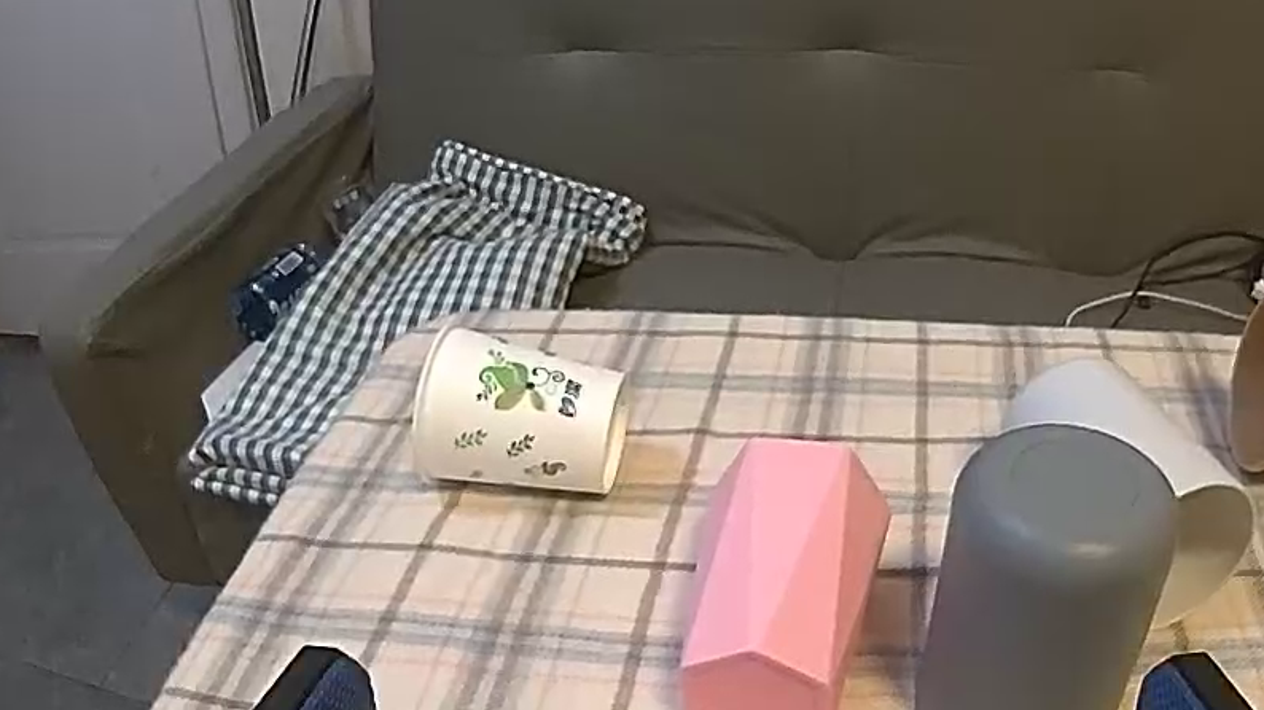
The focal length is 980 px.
> Suppose the printed paper cup seen at (516, 406) and the grey cup seen at (1041, 600) were shifted, keeping their distances from the camera, so it looked straight through both. Which would be in front, the printed paper cup seen at (516, 406) or the grey cup seen at (1041, 600)?
the grey cup
> With col = int(2 * x / width), which index would the grey cup seen at (1041, 600) get, column 0 or column 1?
column 1
> Moving the printed paper cup seen at (516, 406) only sideways to close the gap with the pink faceted cup seen at (779, 608), does it go left or right?
right
> Would it be correct to say the grey cup seen at (1041, 600) sits farther from the lens than the printed paper cup seen at (516, 406)?
no
